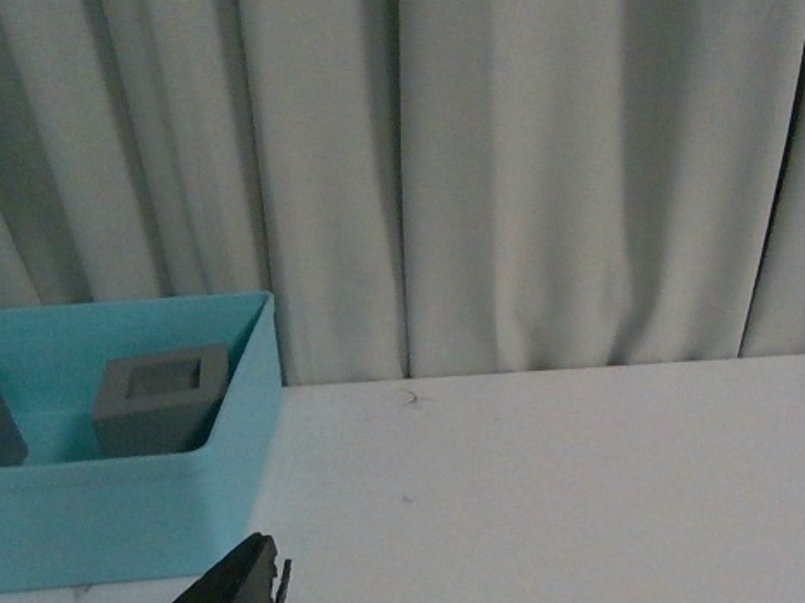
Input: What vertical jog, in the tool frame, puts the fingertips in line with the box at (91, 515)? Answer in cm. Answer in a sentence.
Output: The gripper should go 20.4 centimeters down.
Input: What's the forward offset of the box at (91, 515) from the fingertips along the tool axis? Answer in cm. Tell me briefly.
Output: 23.9 centimeters ahead.
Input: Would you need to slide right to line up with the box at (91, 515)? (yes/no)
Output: no
